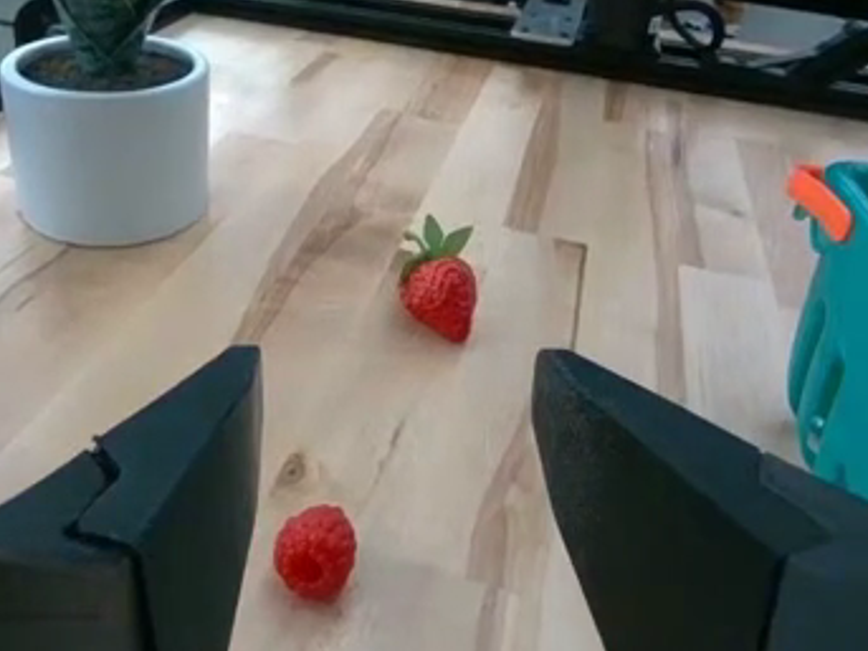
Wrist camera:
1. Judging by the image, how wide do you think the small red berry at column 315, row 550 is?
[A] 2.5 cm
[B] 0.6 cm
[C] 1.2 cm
[A] 2.5 cm
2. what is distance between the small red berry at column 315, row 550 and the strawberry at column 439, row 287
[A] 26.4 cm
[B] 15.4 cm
[B] 15.4 cm
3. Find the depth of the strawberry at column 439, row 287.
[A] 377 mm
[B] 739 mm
[A] 377 mm
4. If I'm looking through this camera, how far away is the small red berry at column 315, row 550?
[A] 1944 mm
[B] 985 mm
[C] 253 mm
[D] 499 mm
[C] 253 mm
